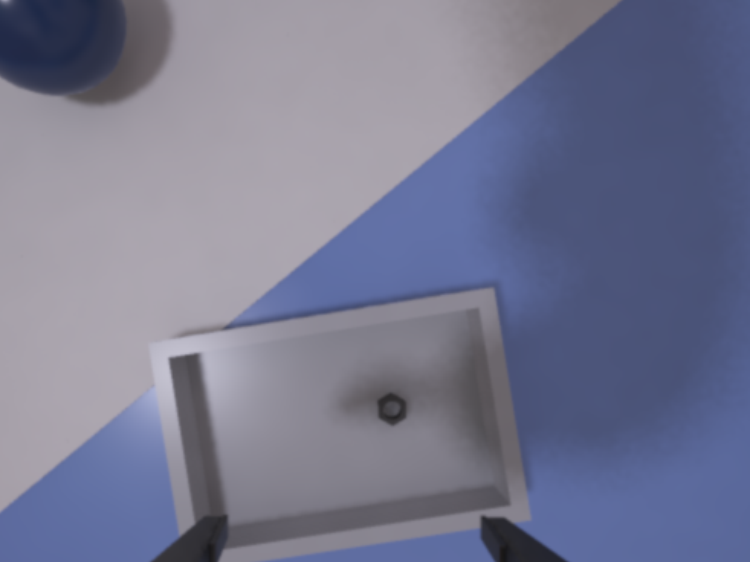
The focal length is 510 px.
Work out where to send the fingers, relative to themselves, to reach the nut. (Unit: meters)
right: 0.025 meters, up: 0.006 meters, forward: 0.095 meters

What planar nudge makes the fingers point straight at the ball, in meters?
left: 0.115 meters, up: 0.170 meters

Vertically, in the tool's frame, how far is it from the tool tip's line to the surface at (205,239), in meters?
up: 0.091 meters

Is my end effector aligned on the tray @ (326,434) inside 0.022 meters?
yes

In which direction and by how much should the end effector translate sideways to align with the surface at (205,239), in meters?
left: 0.067 meters

